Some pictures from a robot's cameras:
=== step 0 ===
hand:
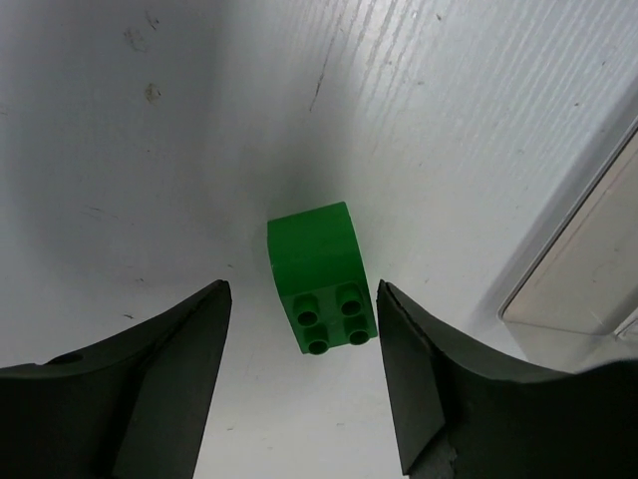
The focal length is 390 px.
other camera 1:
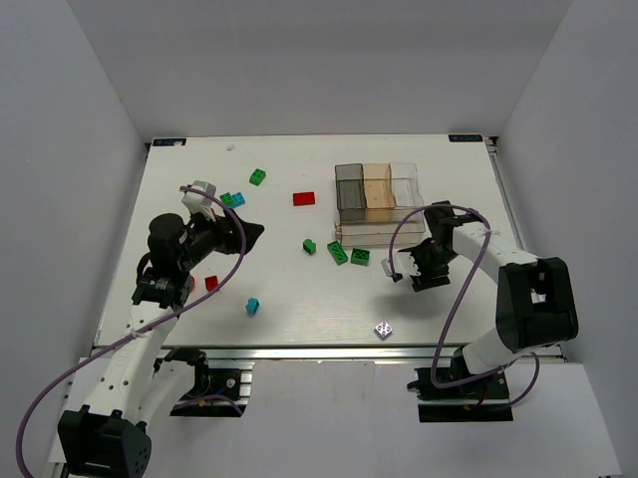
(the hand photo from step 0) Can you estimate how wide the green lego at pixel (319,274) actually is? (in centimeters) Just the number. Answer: 3.1
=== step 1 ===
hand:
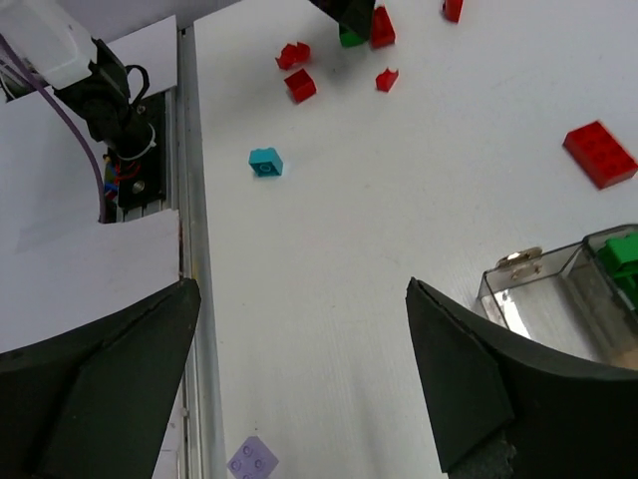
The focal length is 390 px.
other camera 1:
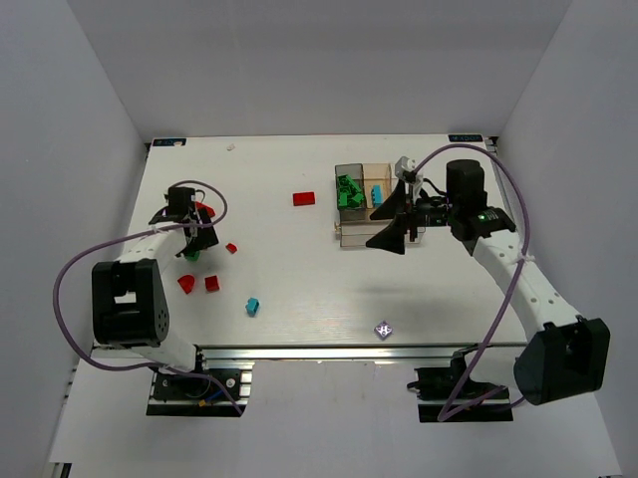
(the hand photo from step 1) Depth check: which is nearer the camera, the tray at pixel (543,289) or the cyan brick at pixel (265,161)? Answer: tray
